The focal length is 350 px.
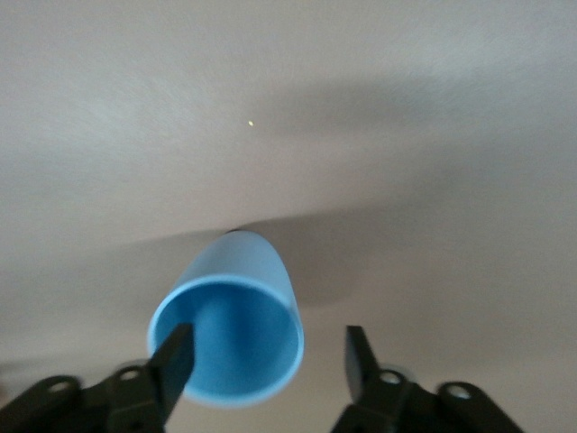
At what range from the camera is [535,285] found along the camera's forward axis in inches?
11.88

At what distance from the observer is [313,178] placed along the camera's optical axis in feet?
0.856

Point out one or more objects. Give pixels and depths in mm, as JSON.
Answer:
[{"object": "cup", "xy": [230, 316], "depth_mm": 257}]

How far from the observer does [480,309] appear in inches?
12.02

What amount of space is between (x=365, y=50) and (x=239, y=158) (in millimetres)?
114

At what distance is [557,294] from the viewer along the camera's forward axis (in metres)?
0.306

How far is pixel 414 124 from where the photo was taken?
0.834 feet

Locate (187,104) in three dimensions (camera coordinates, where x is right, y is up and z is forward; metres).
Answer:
(-0.072, 0.080, 0.240)

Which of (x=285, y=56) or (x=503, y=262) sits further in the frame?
(x=503, y=262)

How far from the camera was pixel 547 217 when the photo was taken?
283 millimetres

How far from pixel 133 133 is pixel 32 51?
0.253ft

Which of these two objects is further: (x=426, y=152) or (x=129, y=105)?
(x=426, y=152)

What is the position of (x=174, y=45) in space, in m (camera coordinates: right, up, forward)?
(-0.077, 0.115, 0.229)

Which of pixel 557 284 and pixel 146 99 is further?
pixel 557 284

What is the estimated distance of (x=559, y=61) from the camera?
248 mm

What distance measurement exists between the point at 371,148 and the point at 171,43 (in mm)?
155

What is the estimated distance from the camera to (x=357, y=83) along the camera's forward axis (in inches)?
9.57

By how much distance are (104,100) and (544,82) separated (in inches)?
12.30
